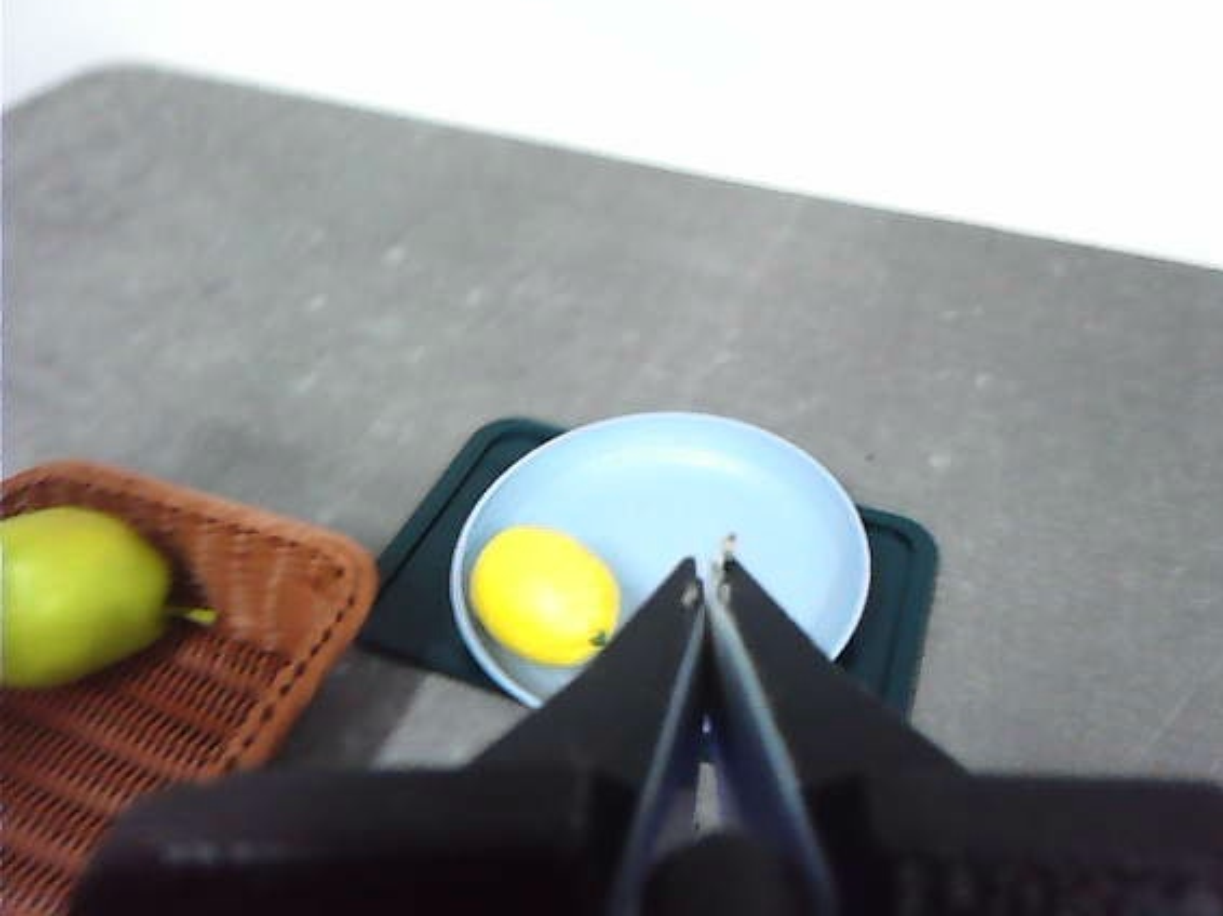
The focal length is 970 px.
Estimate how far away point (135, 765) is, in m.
0.405
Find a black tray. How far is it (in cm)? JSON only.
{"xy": [897, 605], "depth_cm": 48.3}
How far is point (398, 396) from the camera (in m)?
0.594
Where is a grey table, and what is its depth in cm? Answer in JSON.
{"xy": [1124, 422], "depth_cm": 60.0}
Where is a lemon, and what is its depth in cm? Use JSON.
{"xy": [543, 597], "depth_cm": 41.6}
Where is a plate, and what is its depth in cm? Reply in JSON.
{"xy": [735, 493], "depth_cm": 52.4}
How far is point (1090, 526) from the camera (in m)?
0.535
